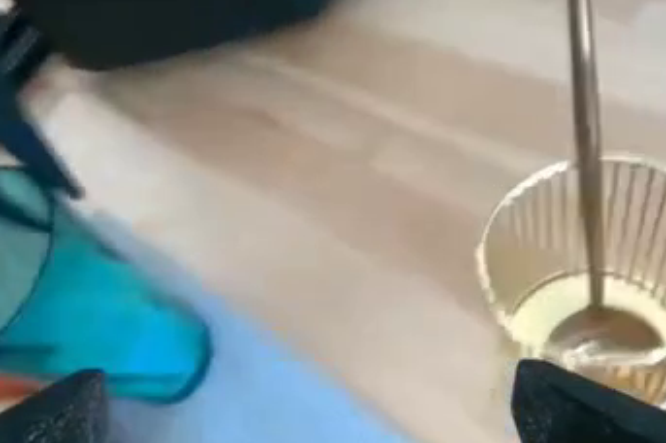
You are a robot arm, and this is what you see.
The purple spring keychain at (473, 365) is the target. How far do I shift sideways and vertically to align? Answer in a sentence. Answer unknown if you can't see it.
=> unknown
At which pixel can you see a gold spoon, and how far away, in cm? Answer unknown if you can't see it.
=> (581, 102), 20 cm
